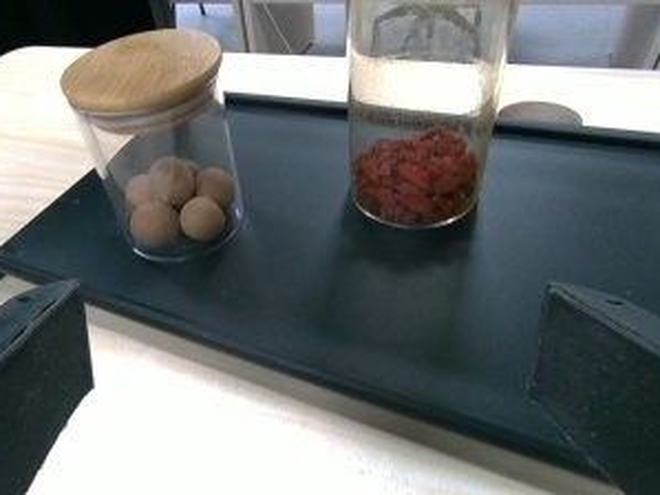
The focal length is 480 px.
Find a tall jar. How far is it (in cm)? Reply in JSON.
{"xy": [424, 45], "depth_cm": 17.7}
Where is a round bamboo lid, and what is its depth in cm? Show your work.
Location: (148, 69)
Edges: (61, 89), (222, 57)
Size in pixels = sqrt((222 - 61)^2 + (89 - 57)^2) = 164 px
Actual size: about 6.6 cm
Depth = focal length * actual size / size in pixels = 480 * 6.6 / 164 = 19.3 cm
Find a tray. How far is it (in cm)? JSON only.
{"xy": [387, 312], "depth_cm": 20.1}
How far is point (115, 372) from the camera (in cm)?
20.6
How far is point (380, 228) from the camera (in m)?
0.238
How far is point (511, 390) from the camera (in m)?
0.170
